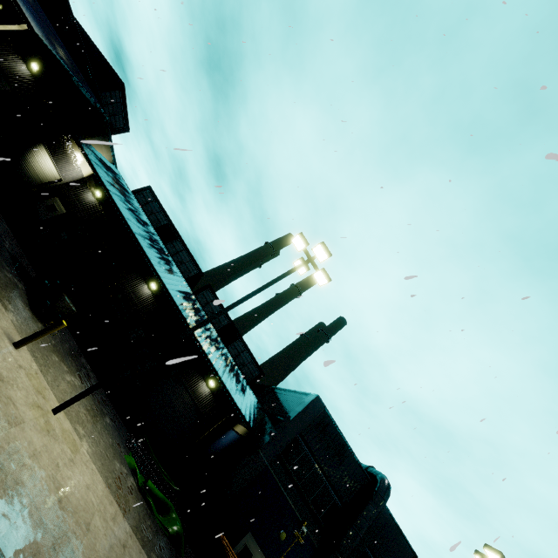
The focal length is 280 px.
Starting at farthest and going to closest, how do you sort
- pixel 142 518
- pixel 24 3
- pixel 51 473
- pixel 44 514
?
1. pixel 24 3
2. pixel 142 518
3. pixel 51 473
4. pixel 44 514

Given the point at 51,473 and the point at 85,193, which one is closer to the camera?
the point at 51,473

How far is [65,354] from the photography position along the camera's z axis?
12.3 meters

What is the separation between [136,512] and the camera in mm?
9609

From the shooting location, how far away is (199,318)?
71.1 ft

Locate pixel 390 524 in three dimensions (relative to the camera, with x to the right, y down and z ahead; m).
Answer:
(7.34, 16.21, 18.42)

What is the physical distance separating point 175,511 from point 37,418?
1063 centimetres

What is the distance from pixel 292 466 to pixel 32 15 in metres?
29.6

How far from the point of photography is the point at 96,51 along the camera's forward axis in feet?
70.5

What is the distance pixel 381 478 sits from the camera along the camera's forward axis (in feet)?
60.7

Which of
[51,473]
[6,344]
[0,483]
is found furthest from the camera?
[6,344]

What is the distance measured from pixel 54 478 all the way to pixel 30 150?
881 inches

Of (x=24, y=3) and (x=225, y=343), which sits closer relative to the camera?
(x=24, y=3)

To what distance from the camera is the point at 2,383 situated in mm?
5895

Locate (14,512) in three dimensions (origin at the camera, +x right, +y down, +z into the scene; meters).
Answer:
(-4.01, 3.54, 4.23)

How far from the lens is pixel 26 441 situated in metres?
5.55

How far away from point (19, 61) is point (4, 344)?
22481mm

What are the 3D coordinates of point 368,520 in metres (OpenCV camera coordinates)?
(5.35, 14.47, 16.69)

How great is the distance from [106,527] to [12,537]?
359 cm

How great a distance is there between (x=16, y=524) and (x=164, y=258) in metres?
19.7

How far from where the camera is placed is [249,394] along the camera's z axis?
23.0m

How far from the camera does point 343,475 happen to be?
1809 centimetres

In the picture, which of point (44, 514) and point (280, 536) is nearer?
point (44, 514)
